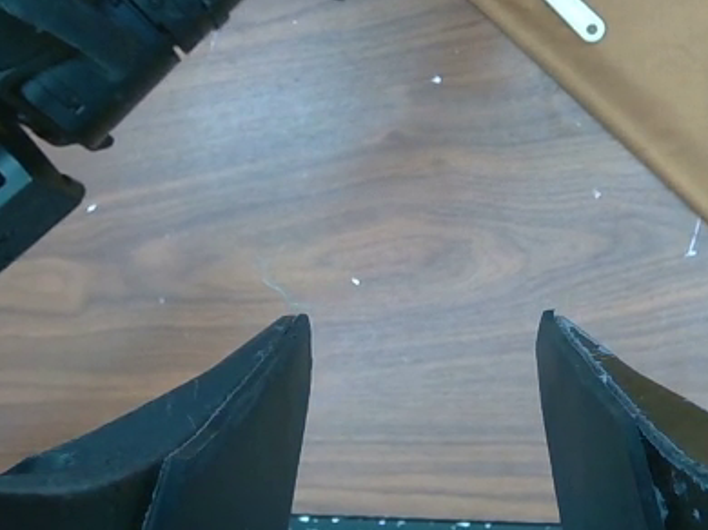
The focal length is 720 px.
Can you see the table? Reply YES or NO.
YES
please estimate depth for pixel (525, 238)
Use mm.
about 433 mm
